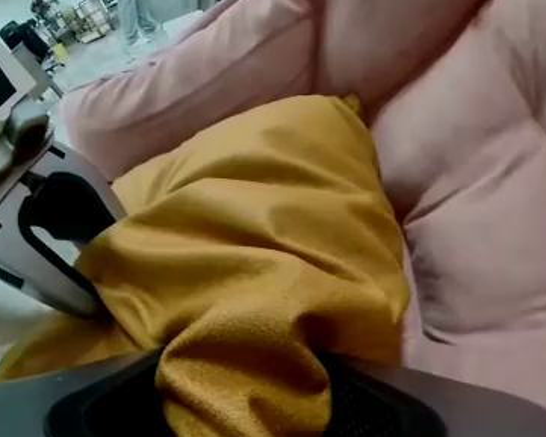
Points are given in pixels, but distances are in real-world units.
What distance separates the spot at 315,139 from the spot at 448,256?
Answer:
0.128 m
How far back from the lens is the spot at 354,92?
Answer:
0.229 m
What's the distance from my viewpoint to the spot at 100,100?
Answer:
0.243 m
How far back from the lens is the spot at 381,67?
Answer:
0.198 m
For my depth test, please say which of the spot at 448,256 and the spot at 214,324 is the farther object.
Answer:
the spot at 448,256
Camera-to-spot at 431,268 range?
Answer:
0.161 m
